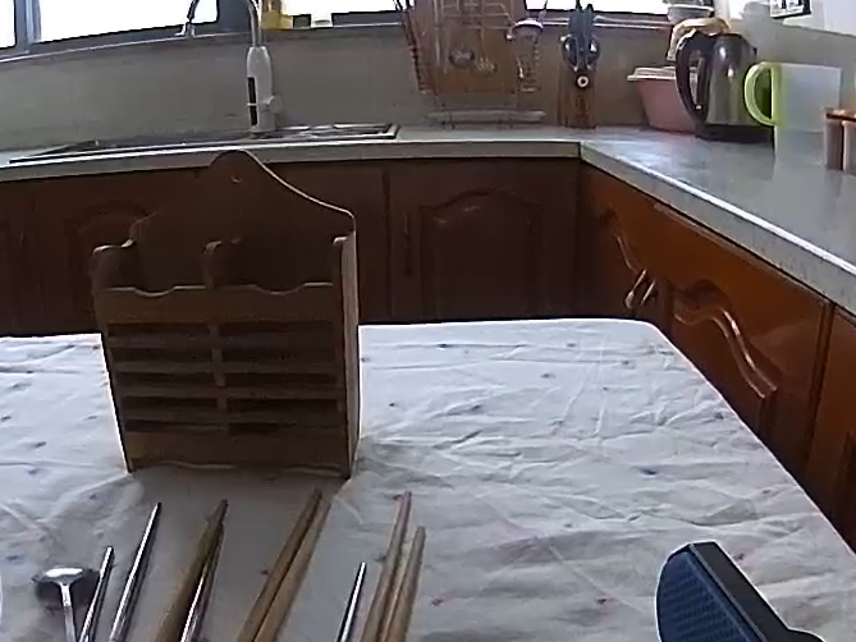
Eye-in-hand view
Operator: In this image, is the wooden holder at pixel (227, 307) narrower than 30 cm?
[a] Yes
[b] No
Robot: [a]
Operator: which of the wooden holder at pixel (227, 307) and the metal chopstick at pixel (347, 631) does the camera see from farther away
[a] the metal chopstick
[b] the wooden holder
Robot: [b]
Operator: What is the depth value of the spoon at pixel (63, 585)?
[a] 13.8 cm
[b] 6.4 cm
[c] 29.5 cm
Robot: [c]
